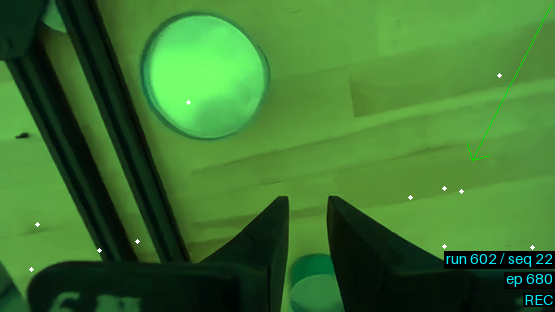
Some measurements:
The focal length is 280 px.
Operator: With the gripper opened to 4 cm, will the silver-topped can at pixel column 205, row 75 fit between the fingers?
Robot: No
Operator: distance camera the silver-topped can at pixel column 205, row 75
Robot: 15.0 cm
